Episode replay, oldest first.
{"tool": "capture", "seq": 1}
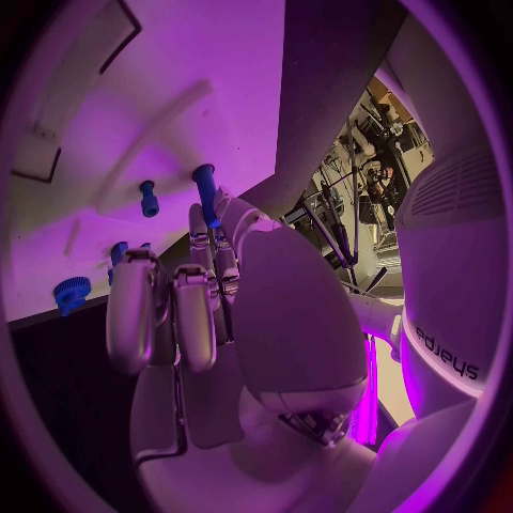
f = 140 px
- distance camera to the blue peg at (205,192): 11.5 cm
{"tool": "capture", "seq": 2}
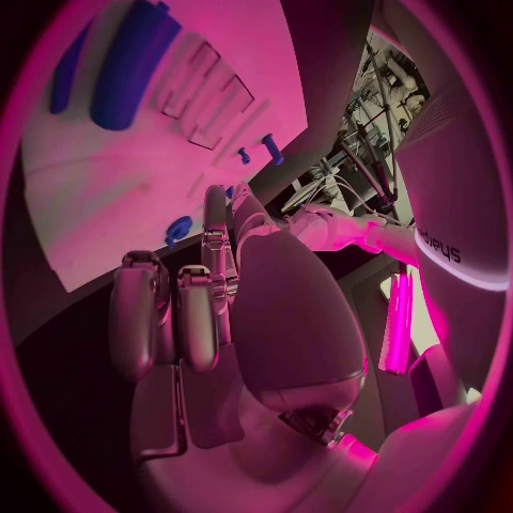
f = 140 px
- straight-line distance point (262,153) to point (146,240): 26.0 cm
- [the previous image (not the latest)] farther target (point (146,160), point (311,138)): point (311,138)
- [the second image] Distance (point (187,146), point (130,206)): 9.5 cm
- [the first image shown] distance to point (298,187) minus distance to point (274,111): 26.2 cm
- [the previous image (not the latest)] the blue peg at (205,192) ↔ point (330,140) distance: 22.4 cm
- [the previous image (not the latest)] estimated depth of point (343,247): 62.4 cm
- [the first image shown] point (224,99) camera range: 7.0 cm
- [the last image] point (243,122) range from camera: 15.4 cm
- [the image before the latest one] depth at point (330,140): 19.5 cm
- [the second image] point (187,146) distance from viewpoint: 13.7 cm
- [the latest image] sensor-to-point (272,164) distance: 34.2 cm
